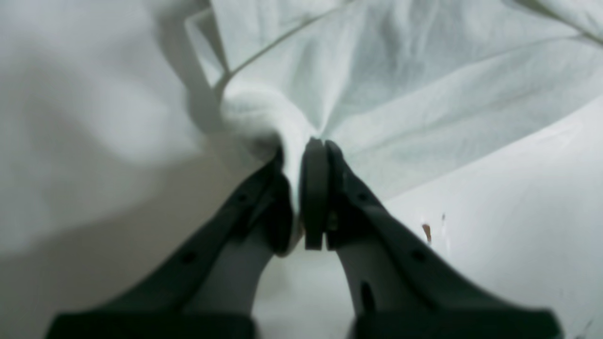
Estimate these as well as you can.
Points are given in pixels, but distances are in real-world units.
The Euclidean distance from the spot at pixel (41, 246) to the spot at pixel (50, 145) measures 0.05 metres.
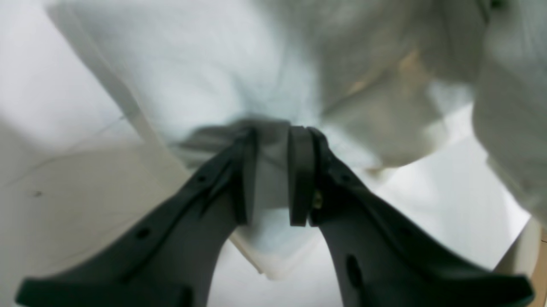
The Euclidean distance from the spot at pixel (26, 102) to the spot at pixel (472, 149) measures 0.29 metres.
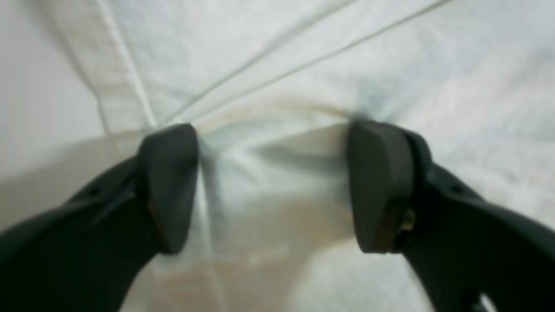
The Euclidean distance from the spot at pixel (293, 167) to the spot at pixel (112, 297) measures 0.08 metres.
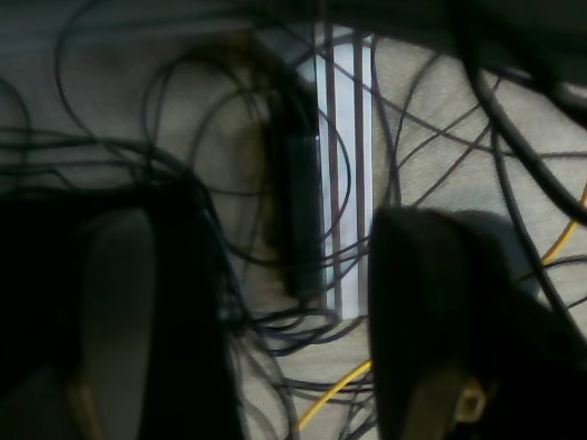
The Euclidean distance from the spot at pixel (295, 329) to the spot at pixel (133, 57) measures 0.38 metres.
